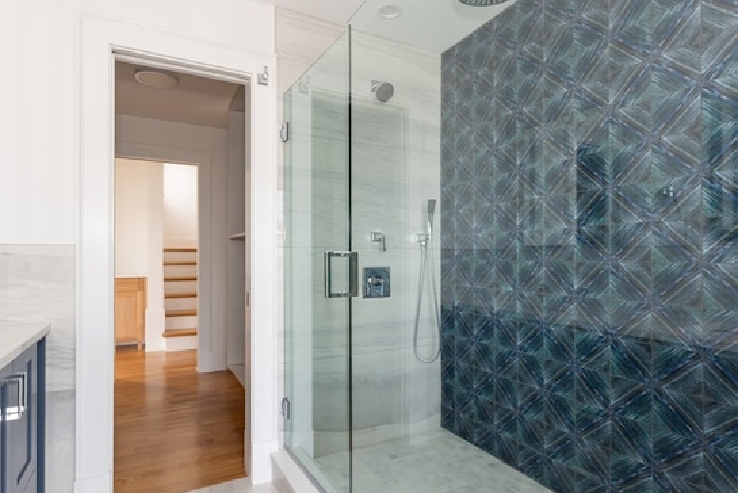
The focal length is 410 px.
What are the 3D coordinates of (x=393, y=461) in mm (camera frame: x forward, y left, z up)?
(1862, -108, -971)

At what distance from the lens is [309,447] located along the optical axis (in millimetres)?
2019

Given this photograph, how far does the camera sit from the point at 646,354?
4.90 feet

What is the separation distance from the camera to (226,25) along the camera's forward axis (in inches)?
82.1

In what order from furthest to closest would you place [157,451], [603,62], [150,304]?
[150,304], [157,451], [603,62]

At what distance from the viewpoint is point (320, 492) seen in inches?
69.5

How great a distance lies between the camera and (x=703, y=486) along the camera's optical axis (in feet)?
4.48

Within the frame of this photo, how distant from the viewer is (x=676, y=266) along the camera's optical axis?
54.1 inches

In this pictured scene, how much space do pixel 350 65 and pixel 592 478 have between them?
2.00 m

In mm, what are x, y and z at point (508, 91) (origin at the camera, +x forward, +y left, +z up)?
(1819, -607, 677)

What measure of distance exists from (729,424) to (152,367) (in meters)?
4.64

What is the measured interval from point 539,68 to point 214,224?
11.6 feet

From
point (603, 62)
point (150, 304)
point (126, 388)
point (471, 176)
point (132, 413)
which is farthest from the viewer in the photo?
point (150, 304)

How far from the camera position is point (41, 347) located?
1597mm

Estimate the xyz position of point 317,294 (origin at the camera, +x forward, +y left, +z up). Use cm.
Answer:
(205, 26, -24)

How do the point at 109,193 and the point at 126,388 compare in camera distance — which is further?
the point at 126,388

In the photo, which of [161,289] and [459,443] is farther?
[161,289]

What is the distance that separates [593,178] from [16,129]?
230 cm

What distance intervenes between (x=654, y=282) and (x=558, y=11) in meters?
1.12

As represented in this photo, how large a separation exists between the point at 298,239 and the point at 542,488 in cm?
160

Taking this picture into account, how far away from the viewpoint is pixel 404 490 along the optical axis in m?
1.72

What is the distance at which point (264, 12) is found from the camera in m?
2.19

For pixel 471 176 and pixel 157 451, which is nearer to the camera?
pixel 471 176
